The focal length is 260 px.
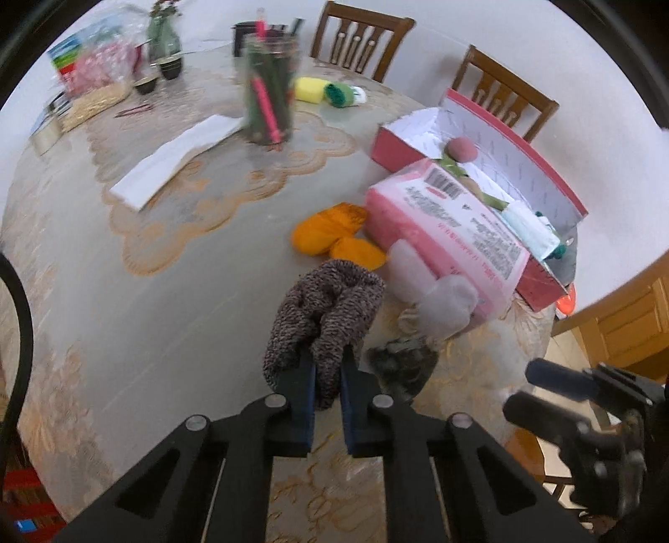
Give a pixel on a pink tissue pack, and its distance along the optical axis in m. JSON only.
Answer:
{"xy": [452, 225], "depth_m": 0.177}

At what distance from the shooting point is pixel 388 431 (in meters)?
0.067

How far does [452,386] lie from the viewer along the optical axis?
17.8 cm

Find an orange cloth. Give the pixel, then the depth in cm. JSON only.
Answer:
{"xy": [334, 233], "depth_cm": 19.0}

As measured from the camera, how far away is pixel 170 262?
18.9 cm

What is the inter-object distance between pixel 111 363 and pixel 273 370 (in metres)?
0.151

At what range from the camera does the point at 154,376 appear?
0.150m

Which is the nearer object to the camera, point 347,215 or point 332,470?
point 332,470

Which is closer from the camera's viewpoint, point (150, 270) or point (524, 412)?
point (524, 412)

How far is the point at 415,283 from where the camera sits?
0.557 feet

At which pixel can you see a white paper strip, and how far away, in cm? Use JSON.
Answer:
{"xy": [175, 158], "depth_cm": 22.0}

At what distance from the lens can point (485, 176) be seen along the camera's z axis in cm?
30.9

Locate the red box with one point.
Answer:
(543,166)

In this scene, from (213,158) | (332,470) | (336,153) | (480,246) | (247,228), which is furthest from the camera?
(336,153)

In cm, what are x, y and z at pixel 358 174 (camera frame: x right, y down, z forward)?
(3.9, -12.3, 26.4)

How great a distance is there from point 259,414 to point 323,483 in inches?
4.63

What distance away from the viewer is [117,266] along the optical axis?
17.9 centimetres

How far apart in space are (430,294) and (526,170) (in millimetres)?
295

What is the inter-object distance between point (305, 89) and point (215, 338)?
0.376 meters

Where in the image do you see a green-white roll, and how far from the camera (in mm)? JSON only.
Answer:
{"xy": [344, 95], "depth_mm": 309}

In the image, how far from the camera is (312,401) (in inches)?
3.17

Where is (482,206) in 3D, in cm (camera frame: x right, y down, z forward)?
(14.7, -7.2, 19.6)

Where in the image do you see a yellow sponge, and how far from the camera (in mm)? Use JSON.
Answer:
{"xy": [309, 88], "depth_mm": 315}
